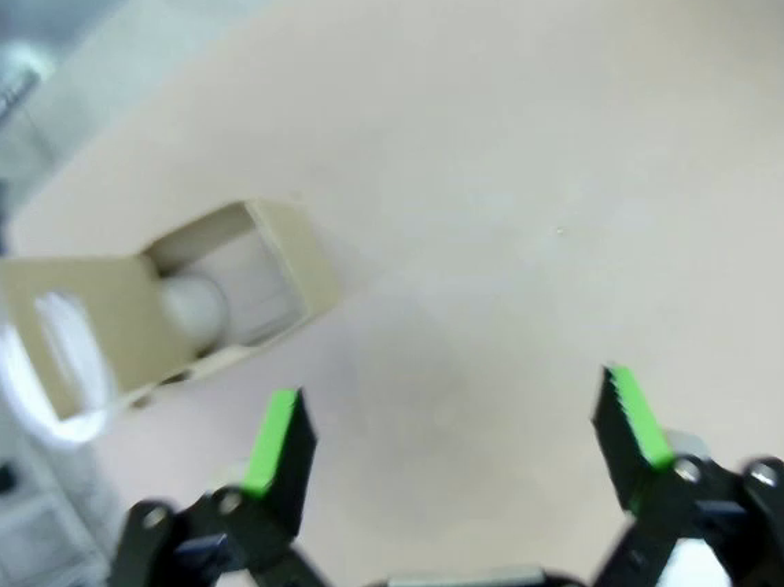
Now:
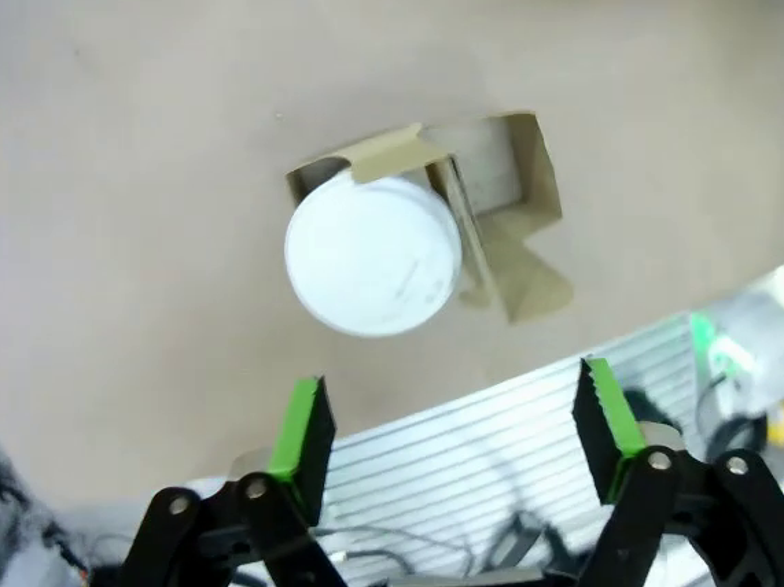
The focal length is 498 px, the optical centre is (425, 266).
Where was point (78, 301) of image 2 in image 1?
[337, 469]
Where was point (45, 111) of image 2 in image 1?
[267, 257]
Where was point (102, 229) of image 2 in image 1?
[364, 384]
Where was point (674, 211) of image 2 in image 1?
out of view
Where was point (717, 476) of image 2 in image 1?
on the gripper
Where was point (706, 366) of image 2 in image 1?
out of view
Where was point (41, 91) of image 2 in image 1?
[256, 234]
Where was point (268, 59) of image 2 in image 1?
[533, 167]
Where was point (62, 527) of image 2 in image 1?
out of view
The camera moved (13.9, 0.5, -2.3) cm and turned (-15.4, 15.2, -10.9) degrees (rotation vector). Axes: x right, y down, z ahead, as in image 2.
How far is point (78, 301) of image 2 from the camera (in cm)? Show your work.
Match in image 1: (337, 469)
Lens distortion: too large to triangulate
Depth by eye ≈ 39.7 cm
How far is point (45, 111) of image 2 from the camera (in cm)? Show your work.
Match in image 1: (267, 257)
Lens distortion: too large to triangulate
Depth by eye ≈ 34.6 cm
